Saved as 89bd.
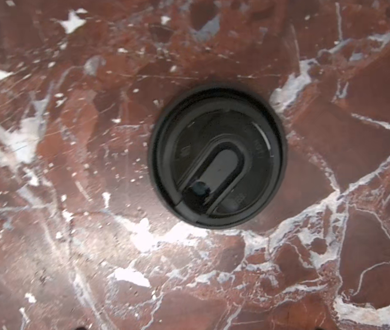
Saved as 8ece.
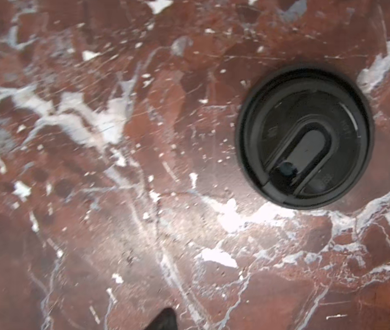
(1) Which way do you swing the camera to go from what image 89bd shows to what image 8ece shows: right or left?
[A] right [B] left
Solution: B
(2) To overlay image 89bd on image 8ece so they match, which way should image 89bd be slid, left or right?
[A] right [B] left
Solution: A
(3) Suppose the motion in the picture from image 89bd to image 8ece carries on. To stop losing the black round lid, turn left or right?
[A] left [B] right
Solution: B
